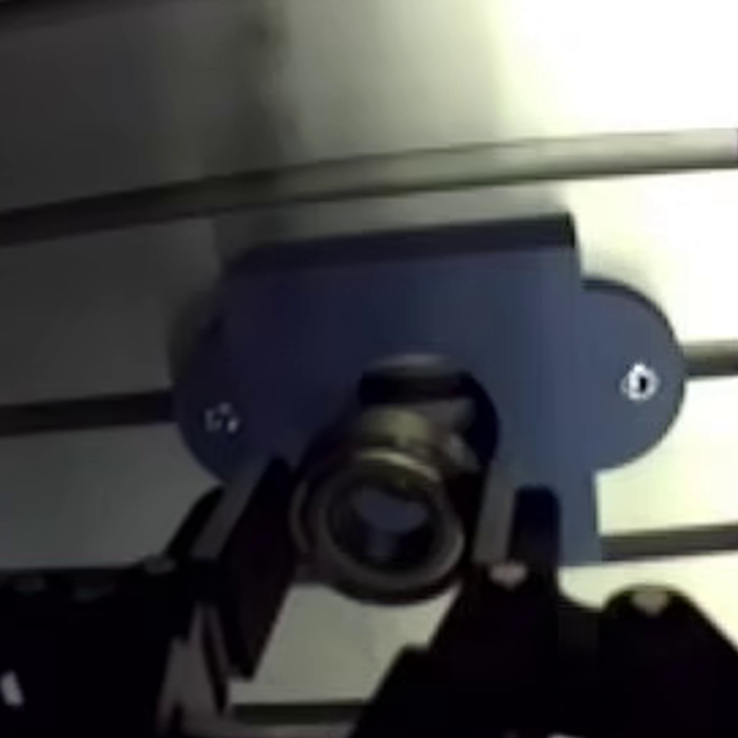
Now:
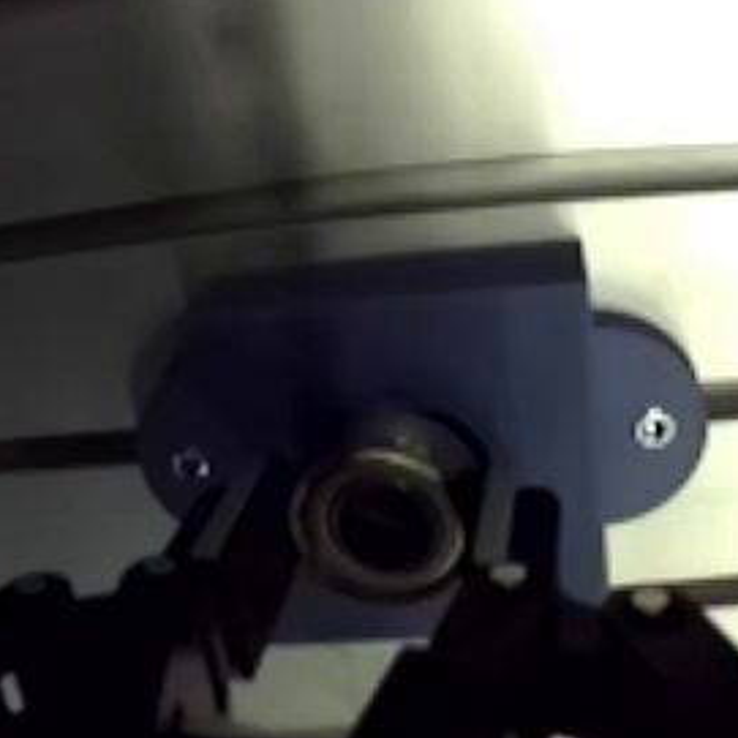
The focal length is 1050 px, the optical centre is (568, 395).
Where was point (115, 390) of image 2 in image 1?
[153, 355]
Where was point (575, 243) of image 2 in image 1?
[568, 218]
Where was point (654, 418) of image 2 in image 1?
[638, 373]
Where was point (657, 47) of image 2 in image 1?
[638, 45]
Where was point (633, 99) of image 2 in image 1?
[617, 90]
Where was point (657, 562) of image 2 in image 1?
[643, 510]
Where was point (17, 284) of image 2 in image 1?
[66, 257]
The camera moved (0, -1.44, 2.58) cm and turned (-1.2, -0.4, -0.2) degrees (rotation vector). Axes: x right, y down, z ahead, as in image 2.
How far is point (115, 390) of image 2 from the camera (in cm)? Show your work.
Same point in image 1: (153, 355)
Lens distortion: too large to triangulate
Estimated depth ≈ 21.0 cm
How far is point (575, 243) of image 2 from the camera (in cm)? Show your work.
Same point in image 1: (568, 218)
Lens distortion: small
With the camera's turn undone = (568, 218) rotated by (1.2, 0.4, 0.2) degrees = (576, 195)
Disparity in y = 195 − 243 = -48 px
Pixels from centre = 195 − 395 = -200 px
Depth = (focal length × move down − pixels from centre × move ahead) ÷ disparity = (1050 × (-1.44) − (-200) × 2.58) ÷ (-48) = (-1512 − (-516)) ÷ (-48) = -996 ÷ (-48) = 20.8 cm
